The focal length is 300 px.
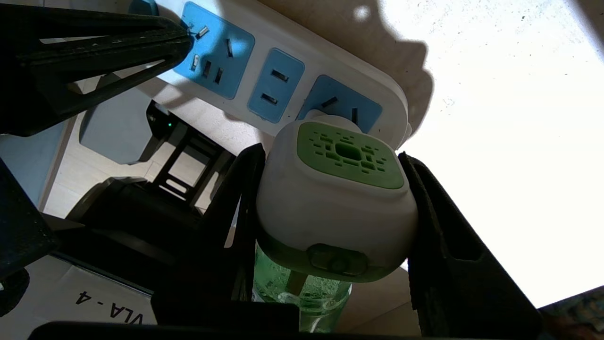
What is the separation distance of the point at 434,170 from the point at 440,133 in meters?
0.030

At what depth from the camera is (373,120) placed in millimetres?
165

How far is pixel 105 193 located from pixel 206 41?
304mm

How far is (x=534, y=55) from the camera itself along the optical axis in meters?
0.169

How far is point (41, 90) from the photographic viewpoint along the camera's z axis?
100mm

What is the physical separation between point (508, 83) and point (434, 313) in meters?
0.164

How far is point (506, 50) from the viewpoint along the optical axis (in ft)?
0.555

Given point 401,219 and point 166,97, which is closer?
point 401,219

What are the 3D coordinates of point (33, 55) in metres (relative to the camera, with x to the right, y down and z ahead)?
(-0.088, -0.037, 0.097)

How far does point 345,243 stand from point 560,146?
201 millimetres

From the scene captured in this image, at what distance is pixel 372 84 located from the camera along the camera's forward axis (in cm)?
15.7

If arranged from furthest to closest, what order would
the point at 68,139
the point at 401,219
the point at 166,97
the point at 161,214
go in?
the point at 68,139, the point at 161,214, the point at 166,97, the point at 401,219

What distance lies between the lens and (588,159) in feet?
0.665

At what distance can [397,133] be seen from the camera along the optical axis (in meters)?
0.167

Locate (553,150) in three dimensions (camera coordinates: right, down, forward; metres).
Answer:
(0.167, -0.013, 0.201)

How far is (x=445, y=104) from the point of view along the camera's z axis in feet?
0.622

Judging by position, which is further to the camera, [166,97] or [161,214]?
[161,214]

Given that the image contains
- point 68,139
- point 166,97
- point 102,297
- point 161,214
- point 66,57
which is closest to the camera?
point 66,57

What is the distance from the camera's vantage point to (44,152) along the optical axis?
116.4 centimetres

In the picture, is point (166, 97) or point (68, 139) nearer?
point (166, 97)

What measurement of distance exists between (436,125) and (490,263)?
0.145m

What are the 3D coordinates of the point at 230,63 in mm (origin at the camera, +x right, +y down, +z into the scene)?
(-39, -57, 162)

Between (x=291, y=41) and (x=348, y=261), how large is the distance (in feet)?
0.379
